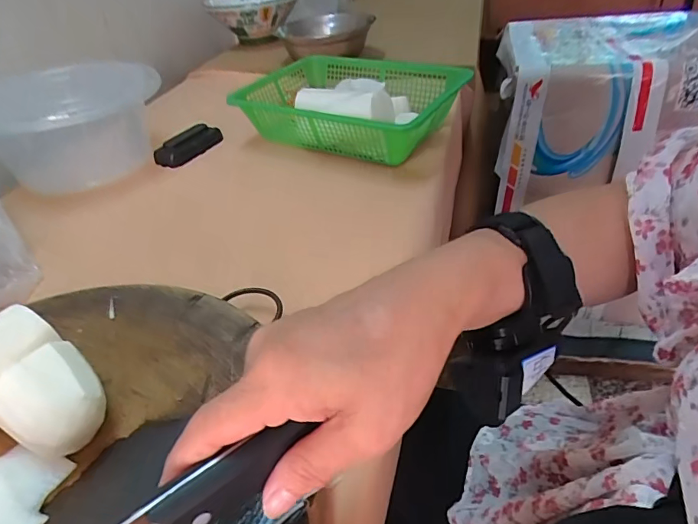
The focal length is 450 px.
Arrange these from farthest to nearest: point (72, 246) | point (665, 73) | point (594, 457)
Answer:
point (665, 73)
point (72, 246)
point (594, 457)

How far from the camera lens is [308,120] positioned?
1.994ft

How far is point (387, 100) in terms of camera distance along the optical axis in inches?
24.92

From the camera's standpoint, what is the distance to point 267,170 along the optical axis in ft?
1.975

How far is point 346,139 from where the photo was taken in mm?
607

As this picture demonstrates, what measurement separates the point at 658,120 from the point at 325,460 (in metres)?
0.771

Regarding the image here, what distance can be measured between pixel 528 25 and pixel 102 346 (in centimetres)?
89.8

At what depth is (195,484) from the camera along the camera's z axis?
0.173 m

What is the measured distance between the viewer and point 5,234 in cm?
46.9

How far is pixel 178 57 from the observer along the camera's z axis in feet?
3.946

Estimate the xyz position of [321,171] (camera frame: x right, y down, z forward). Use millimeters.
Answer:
(-36, -122, 605)

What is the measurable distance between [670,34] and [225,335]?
0.888 metres

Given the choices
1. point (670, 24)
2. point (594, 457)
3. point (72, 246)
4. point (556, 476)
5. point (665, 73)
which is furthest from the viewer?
point (670, 24)

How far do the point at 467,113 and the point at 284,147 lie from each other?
0.351m

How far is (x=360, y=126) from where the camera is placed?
0.560 meters

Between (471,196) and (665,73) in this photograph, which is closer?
(665,73)

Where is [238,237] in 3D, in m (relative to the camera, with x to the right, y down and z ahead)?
(-0.145, -0.032, 0.592)

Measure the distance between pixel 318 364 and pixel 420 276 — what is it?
0.208ft

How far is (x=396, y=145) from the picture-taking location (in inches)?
22.18

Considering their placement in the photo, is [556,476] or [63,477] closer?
[63,477]

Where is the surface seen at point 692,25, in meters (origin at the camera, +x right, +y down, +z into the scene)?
(0.594, -0.409, 0.780)

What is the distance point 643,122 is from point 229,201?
63.6 centimetres

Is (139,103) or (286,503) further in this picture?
(139,103)
